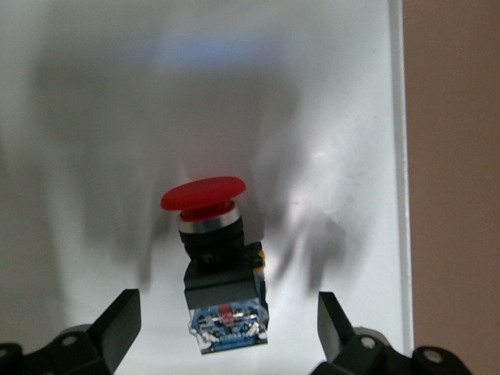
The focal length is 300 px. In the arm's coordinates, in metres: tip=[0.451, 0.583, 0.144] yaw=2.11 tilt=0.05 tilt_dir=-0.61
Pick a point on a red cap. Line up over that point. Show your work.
Red cap: pixel (201, 199)
Going straight down, the gripper lands at: (232, 298)
Gap right in the picture ~ -0.010 m
Gap up in the picture ~ 0.057 m
Picture right, in the arm's axes = (cos(yaw), sin(yaw)) = (cos(2.11), sin(2.11)) = (-0.513, 0.858)
Picture up, in the arm's axes = (-sin(yaw), cos(yaw)) = (-0.858, -0.513)
Move = gap right * picture right + gap up * picture up = -0.010 * (-0.513, 0.858) + 0.057 * (-0.858, -0.513) = (-0.044, -0.038) m
New position = tip + move = (0.451, 0.583) + (-0.044, -0.038) = (0.407, 0.545) m
Distance to move = sqrt((-0.044)**2 + (-0.038)**2) = 0.058 m
Lined up already (within 0.02 m)? 0.058 >= 0.02, so no
